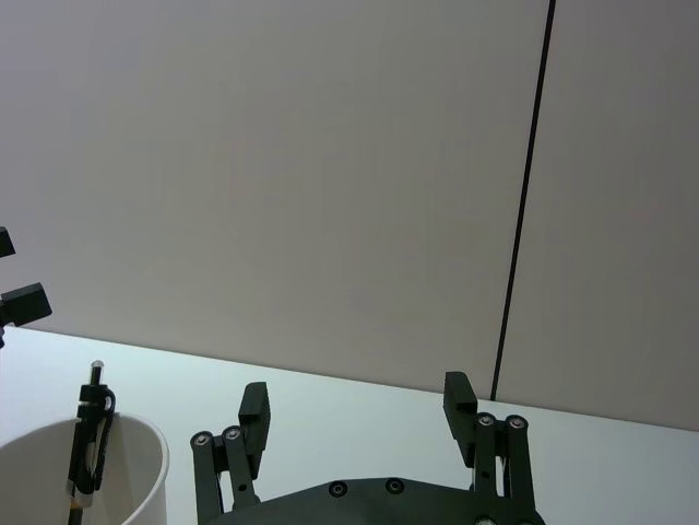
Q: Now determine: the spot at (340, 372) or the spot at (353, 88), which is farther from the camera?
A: I'd go with the spot at (340, 372).
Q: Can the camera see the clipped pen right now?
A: yes
